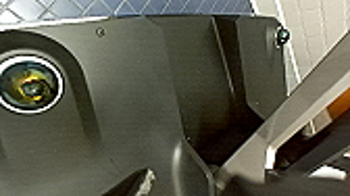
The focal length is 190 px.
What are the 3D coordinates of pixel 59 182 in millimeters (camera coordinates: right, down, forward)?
(-118, 82, 194)

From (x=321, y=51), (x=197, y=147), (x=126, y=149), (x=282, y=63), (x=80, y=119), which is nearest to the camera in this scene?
(x=80, y=119)

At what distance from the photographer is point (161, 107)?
0.273 m

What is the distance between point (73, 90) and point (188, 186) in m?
0.215

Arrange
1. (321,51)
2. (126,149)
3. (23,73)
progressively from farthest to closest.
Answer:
1. (321,51)
2. (126,149)
3. (23,73)

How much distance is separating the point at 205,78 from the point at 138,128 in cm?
19.1

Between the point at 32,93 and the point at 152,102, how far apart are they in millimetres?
139

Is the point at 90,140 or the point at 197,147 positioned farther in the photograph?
the point at 197,147

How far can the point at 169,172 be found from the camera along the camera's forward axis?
0.937ft

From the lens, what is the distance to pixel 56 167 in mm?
192

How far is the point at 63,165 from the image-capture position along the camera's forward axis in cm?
19.5

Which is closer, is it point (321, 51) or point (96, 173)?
point (96, 173)

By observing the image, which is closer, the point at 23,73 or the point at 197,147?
the point at 23,73

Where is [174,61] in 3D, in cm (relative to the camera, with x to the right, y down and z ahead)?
(0.2, -7.4, 33.4)

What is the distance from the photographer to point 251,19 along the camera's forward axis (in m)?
0.421

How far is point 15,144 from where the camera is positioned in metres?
0.169

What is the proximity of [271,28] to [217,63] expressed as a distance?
0.201 meters

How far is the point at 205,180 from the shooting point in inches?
10.98

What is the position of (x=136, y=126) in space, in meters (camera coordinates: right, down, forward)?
(-0.048, 0.030, 0.248)

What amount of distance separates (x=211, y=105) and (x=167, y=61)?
6.15 inches

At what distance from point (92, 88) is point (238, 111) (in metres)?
0.333

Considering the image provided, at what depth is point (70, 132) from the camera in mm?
197

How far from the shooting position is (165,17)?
336 millimetres
